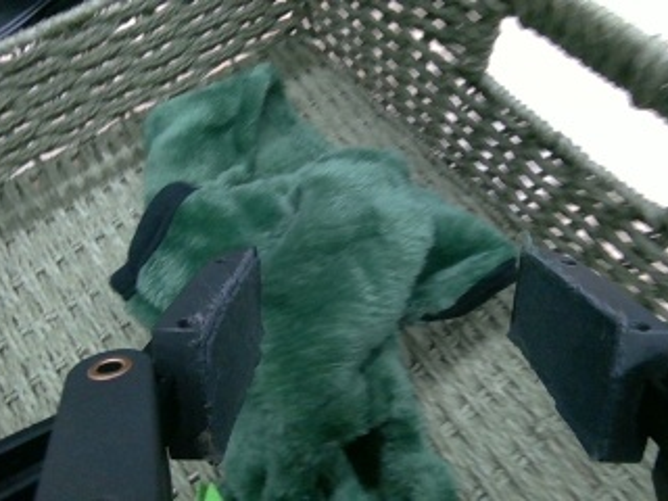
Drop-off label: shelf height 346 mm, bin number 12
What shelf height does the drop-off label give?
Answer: The shelf height is 346 mm.
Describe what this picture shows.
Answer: A gripper with two dark jaws is held over a fuzzy green fabric item with dark trim, lying in a woven container.
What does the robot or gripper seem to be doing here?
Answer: Picking up a soft item
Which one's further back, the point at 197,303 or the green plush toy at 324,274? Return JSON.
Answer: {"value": "green plush toy at 324,274"}
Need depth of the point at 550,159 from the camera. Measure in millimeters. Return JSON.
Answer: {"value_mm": 170}
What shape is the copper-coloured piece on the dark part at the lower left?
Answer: It is a round ring.
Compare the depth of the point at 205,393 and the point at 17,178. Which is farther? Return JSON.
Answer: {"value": "point at 17,178"}
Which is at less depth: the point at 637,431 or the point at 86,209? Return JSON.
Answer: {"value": "point at 637,431"}
